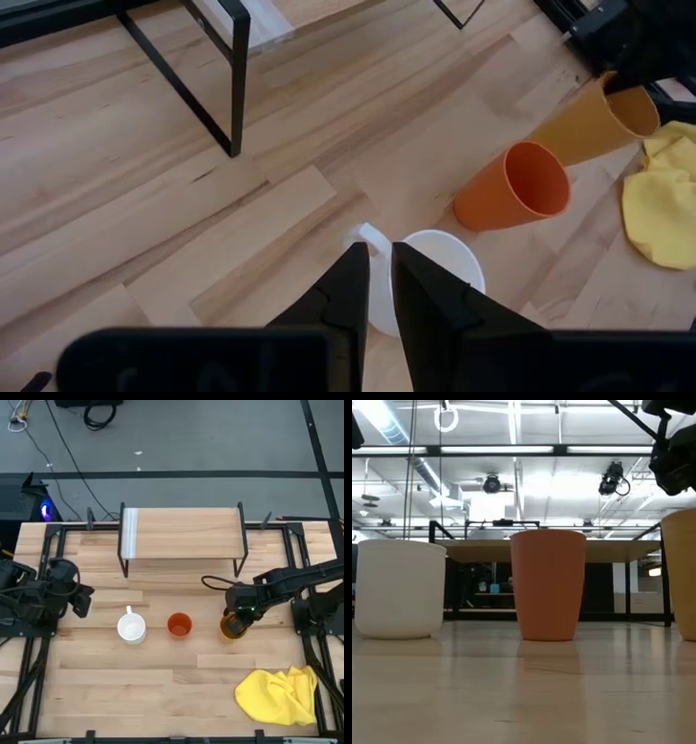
the white mug near [448, 255] along-axis offset from the gripper tips: 0.16 metres
lateral correction for the white mug near [448, 255]: right
